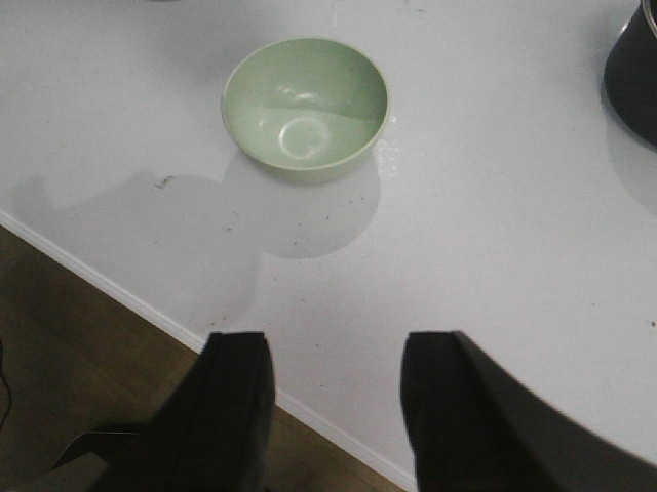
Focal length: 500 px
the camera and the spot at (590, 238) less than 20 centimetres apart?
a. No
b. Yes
a.
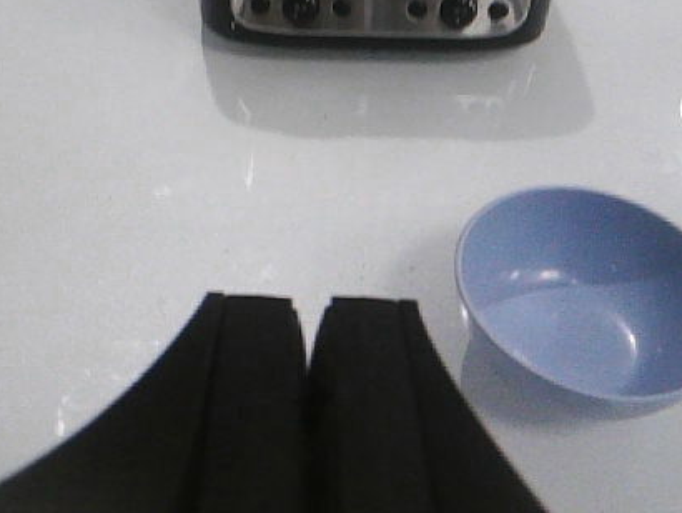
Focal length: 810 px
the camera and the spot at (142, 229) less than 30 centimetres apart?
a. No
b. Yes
a.
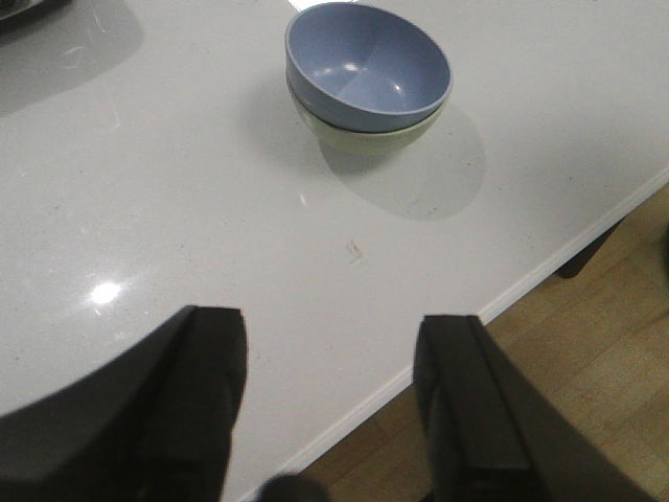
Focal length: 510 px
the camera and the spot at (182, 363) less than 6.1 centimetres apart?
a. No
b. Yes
a.
